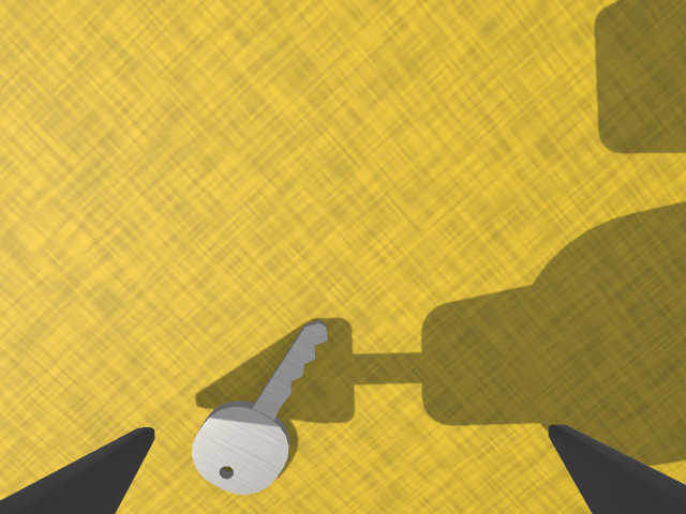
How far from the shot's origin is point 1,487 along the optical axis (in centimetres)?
14.6

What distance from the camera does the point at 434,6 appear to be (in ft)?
0.412

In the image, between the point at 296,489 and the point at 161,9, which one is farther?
the point at 296,489

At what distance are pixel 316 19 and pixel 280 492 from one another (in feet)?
0.422

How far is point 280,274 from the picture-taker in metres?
0.137

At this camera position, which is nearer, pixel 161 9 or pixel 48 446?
pixel 161 9

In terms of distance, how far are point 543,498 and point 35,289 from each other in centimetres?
15.4

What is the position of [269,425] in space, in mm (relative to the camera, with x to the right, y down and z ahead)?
(-20, 46, 141)

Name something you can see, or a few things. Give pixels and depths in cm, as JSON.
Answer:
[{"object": "key", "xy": [254, 426], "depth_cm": 14.1}]

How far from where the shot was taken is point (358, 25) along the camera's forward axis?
12.6 centimetres

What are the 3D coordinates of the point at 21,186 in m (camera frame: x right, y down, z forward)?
(-0.082, -0.018, 0.131)

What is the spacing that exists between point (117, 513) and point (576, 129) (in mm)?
165

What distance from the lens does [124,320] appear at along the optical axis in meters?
0.138

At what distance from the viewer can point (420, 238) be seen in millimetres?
136

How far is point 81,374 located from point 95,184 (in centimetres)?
5.2

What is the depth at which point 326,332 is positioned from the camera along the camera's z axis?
13.7 cm

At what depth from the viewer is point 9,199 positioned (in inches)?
5.18
